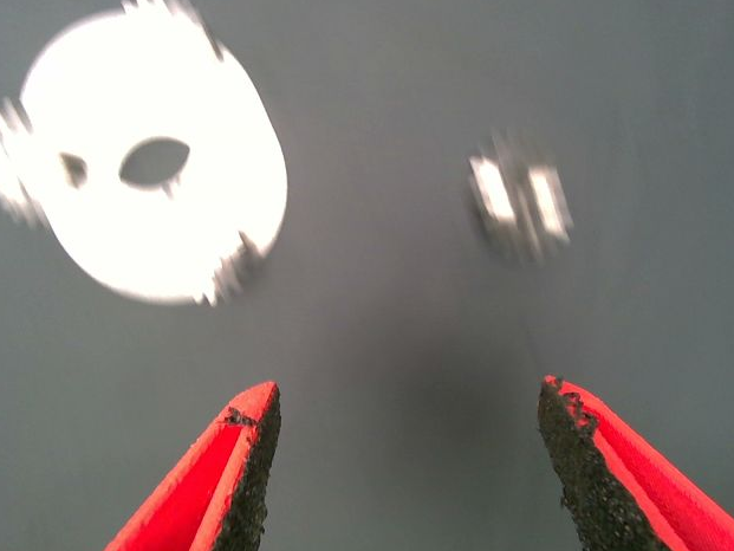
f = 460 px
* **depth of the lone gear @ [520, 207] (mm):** 246
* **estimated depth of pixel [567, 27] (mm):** 260
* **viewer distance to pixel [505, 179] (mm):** 243
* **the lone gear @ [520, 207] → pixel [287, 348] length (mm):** 154
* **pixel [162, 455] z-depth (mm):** 252
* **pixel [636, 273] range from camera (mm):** 272
